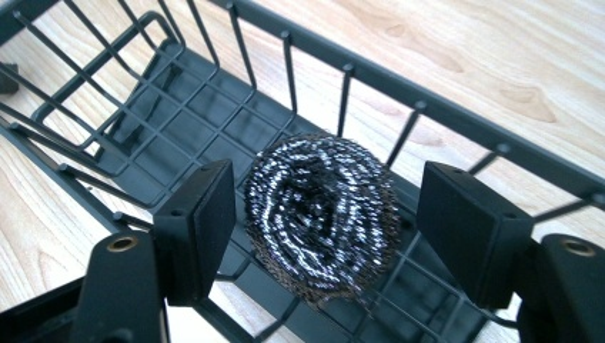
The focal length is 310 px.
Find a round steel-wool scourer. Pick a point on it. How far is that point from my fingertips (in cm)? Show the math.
Where the fingertips would meet: pixel (326, 189), depth ≈ 11.2 cm
Round steel-wool scourer: pixel (321, 213), depth ≈ 9.5 cm
Forward = object depth − fingertip depth = 9.5 − 11.2 = -1.7 cm
Right of the fingertips ≈ -0.3 cm
Down from the fingertips ≈ 0.6 cm
Straight-line distance = √(forward² + right² + down²) = √((-1.7)² + (-0.3)² + 0.6²) = 1.8 cm
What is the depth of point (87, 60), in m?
0.248
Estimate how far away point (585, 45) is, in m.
0.220
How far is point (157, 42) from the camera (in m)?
0.248
